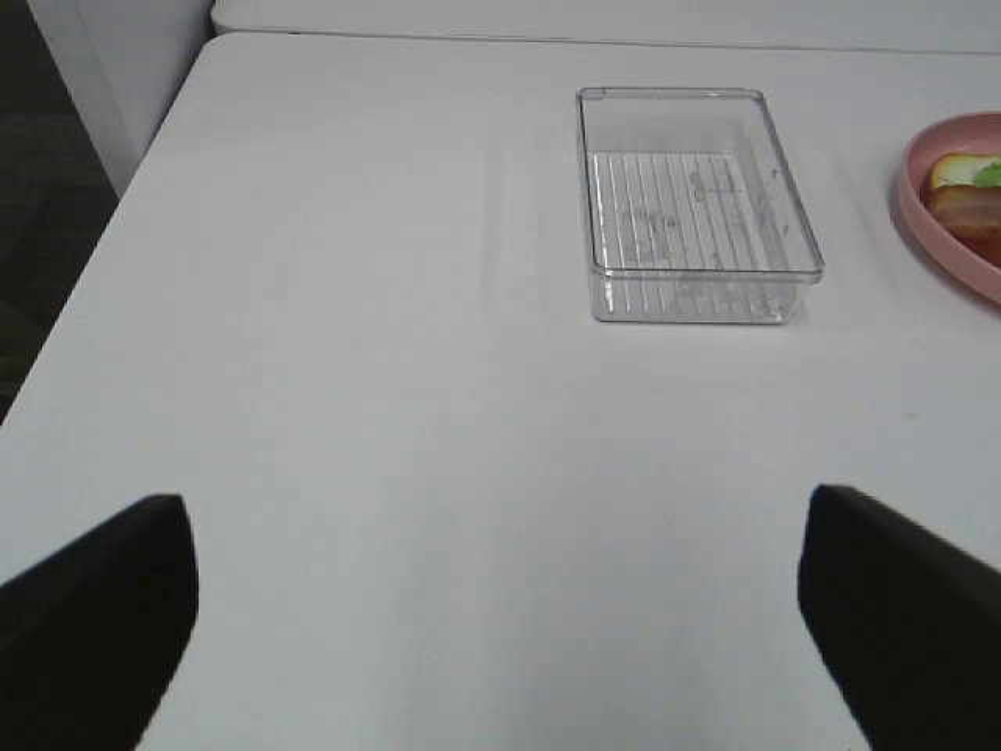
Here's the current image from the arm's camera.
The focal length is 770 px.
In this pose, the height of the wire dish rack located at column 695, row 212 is 45 millimetres.
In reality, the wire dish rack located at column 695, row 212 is 138 millimetres wide.
